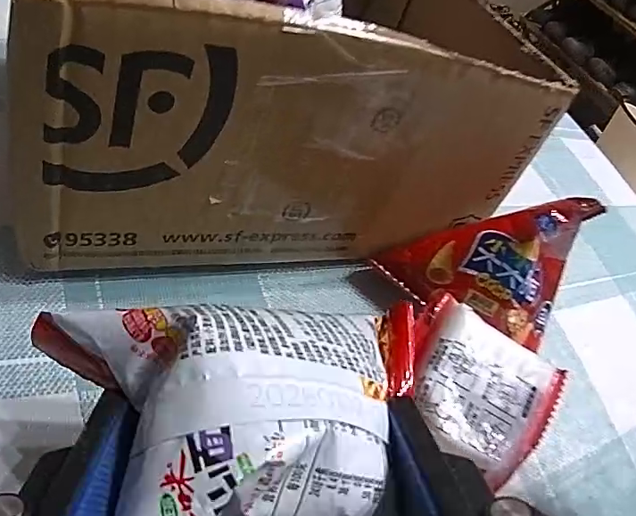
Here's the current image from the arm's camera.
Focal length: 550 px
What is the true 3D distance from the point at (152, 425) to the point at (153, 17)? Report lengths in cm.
I get 10 cm.
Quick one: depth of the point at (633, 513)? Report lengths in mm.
Estimated at 210 mm.
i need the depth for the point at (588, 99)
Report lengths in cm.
Around 177 cm.
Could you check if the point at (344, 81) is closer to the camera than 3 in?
no
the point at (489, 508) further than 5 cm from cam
yes
